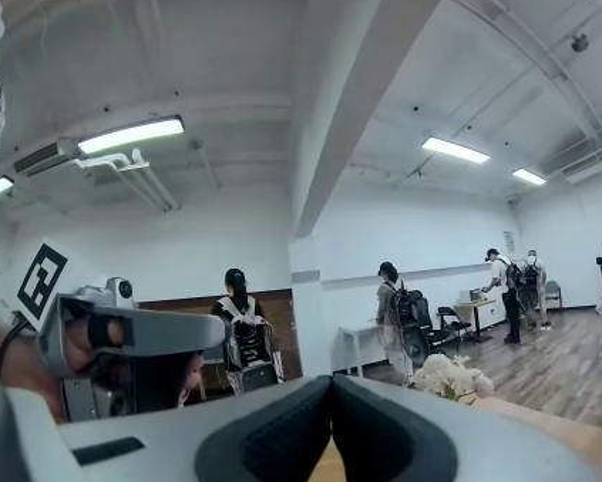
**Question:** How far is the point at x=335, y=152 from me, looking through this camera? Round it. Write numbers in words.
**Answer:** one hundred thirty-seven centimetres

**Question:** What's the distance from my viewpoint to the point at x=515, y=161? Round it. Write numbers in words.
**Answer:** two hundred ninety-five centimetres

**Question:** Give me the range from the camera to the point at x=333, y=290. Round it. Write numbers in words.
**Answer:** three hundred ten centimetres

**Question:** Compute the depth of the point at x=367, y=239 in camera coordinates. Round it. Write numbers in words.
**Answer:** three hundred thirty-two centimetres

